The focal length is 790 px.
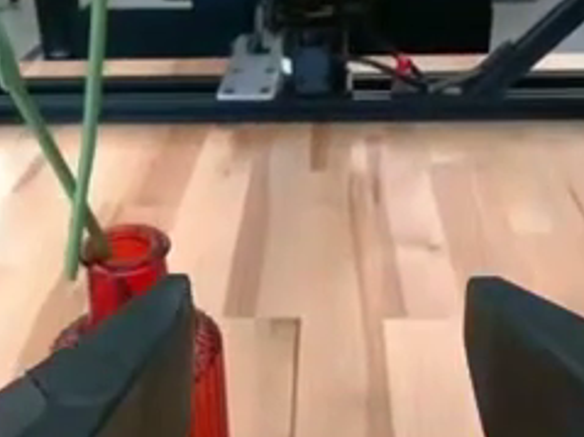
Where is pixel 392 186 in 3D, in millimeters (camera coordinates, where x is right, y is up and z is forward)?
(71, 23, 572)

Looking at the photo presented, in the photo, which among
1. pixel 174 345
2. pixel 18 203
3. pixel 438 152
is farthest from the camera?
pixel 438 152

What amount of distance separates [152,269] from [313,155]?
0.38m

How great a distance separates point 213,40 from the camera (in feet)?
3.53

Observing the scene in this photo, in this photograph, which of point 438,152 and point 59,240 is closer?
point 59,240

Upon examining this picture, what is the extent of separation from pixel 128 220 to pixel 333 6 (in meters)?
0.25

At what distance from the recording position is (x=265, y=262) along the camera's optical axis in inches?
19.12

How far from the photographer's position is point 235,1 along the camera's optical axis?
1.01 m

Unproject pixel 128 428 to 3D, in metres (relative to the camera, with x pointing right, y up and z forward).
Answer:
(-0.015, -0.019, 0.073)

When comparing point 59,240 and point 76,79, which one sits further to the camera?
point 76,79

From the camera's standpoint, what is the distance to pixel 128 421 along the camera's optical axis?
0.238ft

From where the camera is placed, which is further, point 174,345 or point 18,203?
point 18,203

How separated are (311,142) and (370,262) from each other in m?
0.18

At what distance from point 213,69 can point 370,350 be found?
17.71 inches

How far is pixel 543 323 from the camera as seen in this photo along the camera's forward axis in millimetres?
90

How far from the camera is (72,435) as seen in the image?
64mm

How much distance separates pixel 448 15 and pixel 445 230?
61.4 centimetres

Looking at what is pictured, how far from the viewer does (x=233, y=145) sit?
0.64 m

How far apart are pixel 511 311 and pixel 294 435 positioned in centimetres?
27.9

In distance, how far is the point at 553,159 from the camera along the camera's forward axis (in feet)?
1.98

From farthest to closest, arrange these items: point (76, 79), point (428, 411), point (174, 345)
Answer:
point (76, 79) > point (428, 411) > point (174, 345)

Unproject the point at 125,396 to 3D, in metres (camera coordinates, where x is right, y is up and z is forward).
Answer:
(-0.015, -0.016, 0.072)

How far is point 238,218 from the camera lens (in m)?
0.54
